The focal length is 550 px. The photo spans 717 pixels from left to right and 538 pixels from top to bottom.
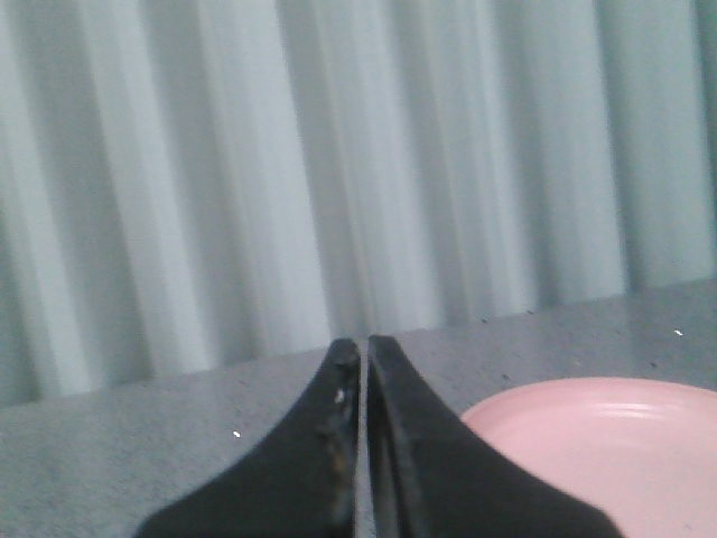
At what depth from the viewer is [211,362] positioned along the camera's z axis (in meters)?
0.705

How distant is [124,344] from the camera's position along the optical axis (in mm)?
689

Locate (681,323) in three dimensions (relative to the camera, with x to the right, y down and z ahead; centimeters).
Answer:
(35.6, 8.5, 61.6)

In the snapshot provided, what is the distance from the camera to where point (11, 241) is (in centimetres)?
65.3

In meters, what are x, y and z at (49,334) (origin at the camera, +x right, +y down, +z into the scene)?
(-0.371, 0.105, 0.670)

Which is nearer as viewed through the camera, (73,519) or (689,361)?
(73,519)

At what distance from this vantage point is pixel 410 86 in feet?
2.293

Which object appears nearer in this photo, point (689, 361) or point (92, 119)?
point (689, 361)

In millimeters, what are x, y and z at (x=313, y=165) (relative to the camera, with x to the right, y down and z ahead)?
(-58, -103, 696)

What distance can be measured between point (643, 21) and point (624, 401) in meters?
0.528

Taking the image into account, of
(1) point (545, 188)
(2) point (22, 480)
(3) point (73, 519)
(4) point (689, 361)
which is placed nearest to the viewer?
(3) point (73, 519)

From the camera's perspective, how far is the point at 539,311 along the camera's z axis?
2.452 ft

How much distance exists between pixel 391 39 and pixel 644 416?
507 millimetres

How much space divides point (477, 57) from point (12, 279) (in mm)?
625

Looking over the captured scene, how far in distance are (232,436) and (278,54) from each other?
1.455ft

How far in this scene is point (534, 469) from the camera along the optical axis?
36.5 cm

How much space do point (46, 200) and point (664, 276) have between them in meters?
0.794

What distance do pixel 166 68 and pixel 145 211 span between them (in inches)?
6.78

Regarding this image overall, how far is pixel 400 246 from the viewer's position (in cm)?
72.2

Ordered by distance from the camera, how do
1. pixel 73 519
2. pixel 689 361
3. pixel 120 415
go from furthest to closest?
1. pixel 120 415
2. pixel 689 361
3. pixel 73 519

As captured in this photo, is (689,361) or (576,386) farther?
(689,361)

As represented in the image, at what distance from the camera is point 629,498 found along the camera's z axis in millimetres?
320

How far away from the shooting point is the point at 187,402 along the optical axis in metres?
0.590
